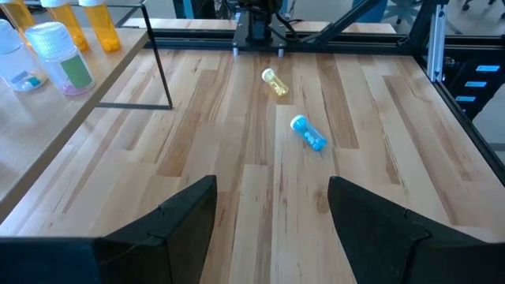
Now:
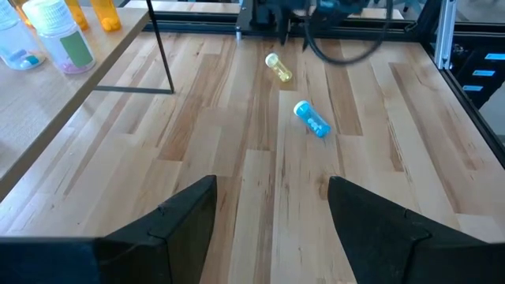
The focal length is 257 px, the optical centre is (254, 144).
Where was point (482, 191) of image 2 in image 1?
[478, 202]
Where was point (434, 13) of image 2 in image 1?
[425, 26]
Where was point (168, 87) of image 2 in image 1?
[166, 103]
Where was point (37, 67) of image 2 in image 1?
[38, 88]
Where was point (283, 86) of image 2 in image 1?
[280, 100]
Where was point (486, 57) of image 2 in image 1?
[477, 69]
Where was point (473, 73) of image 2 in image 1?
[466, 85]
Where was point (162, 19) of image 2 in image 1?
[160, 36]
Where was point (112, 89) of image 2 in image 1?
[111, 106]
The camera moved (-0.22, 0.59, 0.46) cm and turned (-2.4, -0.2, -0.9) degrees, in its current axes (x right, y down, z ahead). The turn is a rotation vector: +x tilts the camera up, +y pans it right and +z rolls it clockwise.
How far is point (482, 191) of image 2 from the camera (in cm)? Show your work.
Match in image 1: (478, 202)
Lens distortion: small
With the camera's turn undone = (478, 202) rotated by (2.4, 0.2, 0.9) degrees = (477, 194)
Shift in x = 477 - 482 = -5 px, too small to triangulate
Depth ≈ 33.3 cm
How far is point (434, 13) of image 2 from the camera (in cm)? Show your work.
Match in image 1: (425, 26)
Lens distortion: small
With the camera's turn undone = (425, 26) rotated by (2.4, 0.2, 0.9) degrees = (432, 15)
Shift in x = 432 - 434 = -2 px, too small to triangulate
Depth ≈ 53.8 cm
